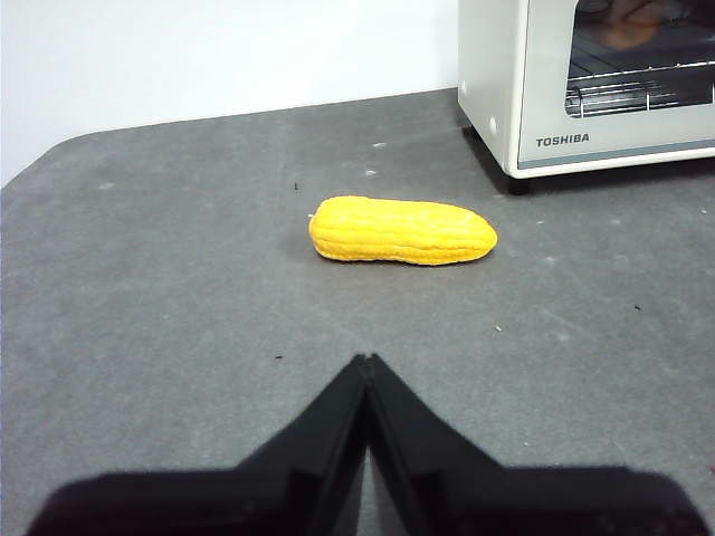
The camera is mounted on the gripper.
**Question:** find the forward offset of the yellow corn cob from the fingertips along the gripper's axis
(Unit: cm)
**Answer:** 24

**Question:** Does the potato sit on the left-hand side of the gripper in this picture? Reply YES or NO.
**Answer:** NO.

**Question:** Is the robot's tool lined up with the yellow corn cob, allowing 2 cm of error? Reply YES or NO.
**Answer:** NO.

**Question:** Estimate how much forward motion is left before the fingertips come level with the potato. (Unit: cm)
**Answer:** 28

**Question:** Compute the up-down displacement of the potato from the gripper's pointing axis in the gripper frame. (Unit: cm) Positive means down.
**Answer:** -11

